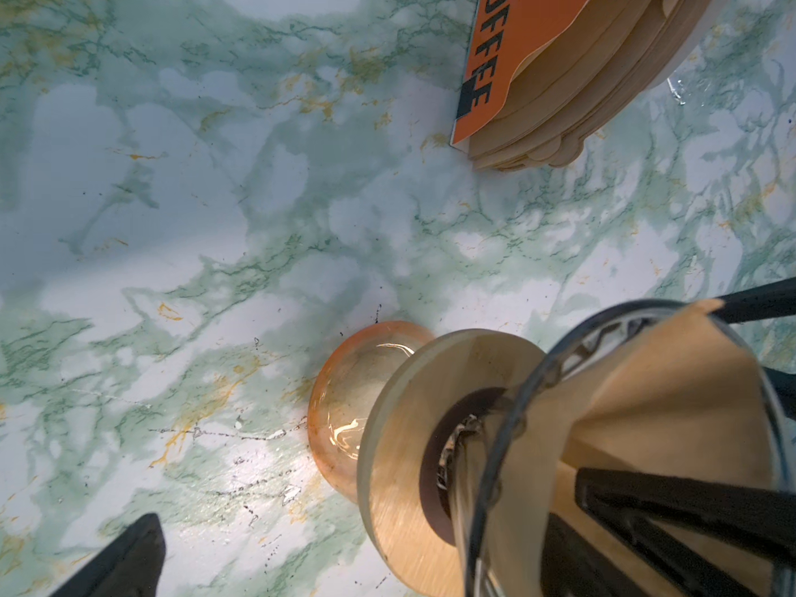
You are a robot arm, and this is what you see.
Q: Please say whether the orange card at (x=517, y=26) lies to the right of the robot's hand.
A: Yes.
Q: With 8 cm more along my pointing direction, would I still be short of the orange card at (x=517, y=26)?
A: Yes.
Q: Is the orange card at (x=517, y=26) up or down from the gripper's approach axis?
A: Up.
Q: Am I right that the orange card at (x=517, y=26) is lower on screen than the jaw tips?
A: No.
